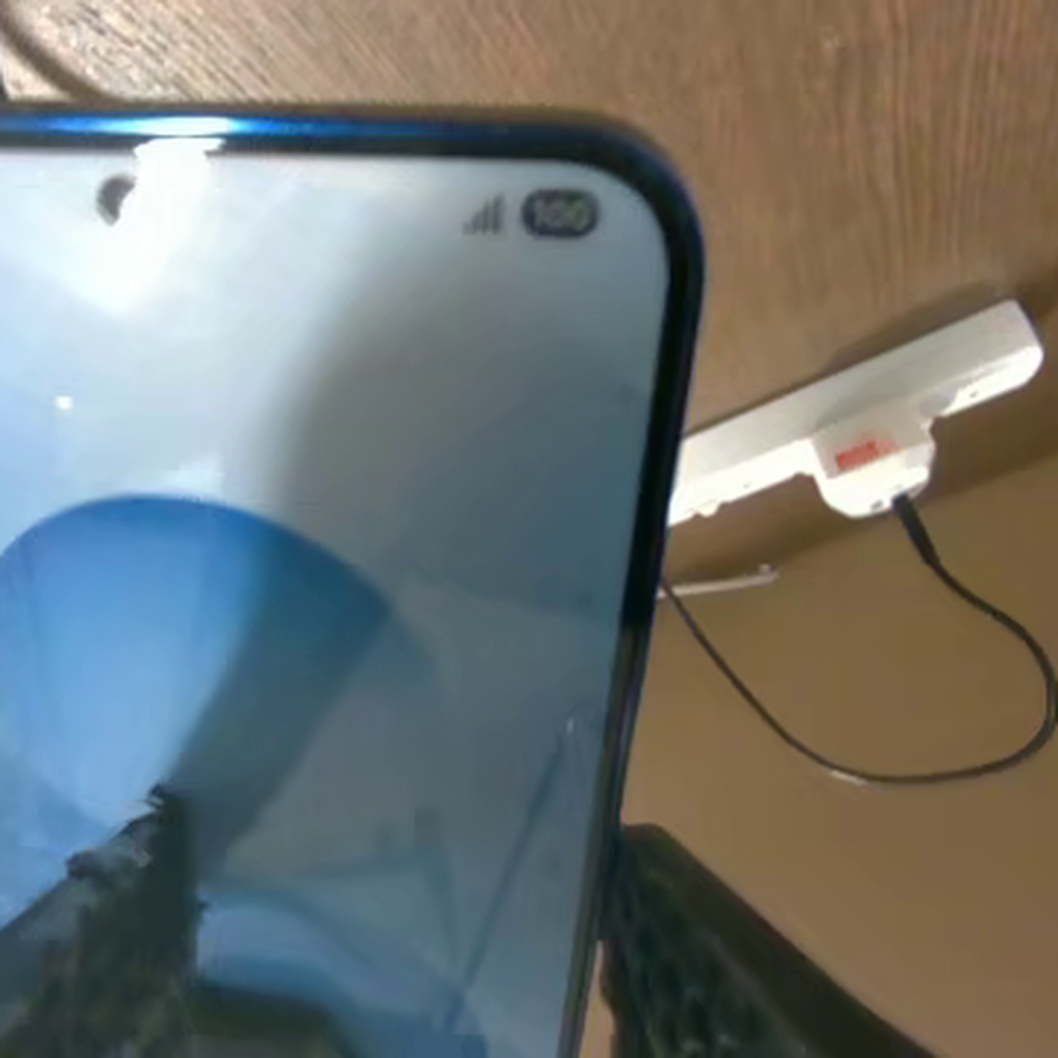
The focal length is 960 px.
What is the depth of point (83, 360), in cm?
6.6
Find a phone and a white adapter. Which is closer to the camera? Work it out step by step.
Phone: at (201, 386), depth ≈ 6.6 cm
White adapter: at (841, 430), depth ≈ 42.8 cm
Depths: 6.6 < 42.8
Closer: phone
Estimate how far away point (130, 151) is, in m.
0.060
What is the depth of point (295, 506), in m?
0.070
